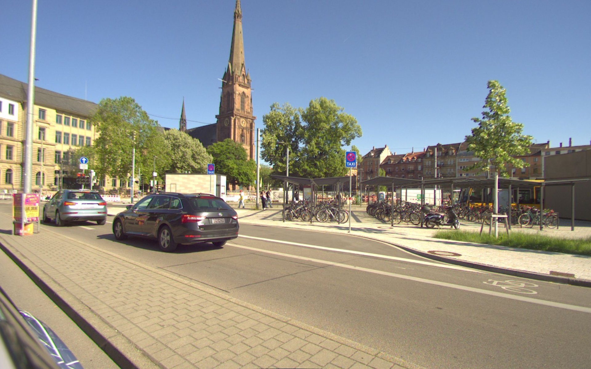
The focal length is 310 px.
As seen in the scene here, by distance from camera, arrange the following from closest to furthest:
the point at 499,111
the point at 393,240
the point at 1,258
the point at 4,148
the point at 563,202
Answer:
the point at 1,258 < the point at 393,240 < the point at 499,111 < the point at 563,202 < the point at 4,148

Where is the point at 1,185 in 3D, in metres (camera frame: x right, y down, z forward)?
(-55.87, 0.47, 59.21)

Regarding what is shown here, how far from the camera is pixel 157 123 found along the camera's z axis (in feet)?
218

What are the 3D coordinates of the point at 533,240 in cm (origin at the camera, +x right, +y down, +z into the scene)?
(786, 179, 993)

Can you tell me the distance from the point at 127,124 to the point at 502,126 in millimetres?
65796

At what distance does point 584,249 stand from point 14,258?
14.4 meters

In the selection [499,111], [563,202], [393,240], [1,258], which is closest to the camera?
[1,258]

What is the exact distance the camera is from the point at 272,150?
59240 mm

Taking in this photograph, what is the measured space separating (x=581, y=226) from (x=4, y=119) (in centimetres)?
8491

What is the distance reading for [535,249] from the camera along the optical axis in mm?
9274

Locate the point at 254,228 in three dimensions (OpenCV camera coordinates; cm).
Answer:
(-163, 198, 1381)

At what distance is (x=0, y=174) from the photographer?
59.3 m

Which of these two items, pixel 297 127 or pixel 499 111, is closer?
pixel 499 111

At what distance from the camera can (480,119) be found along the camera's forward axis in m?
11.6

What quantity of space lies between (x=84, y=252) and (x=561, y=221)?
25369mm

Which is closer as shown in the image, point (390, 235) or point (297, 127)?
point (390, 235)

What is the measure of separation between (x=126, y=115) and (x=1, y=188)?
27.1m

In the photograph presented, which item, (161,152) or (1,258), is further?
(161,152)

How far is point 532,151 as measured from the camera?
35.2ft

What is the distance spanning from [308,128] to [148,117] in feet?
112

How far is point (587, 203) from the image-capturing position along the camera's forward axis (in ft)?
66.0

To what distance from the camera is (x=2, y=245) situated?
7867 mm

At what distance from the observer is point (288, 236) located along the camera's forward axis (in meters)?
11.4
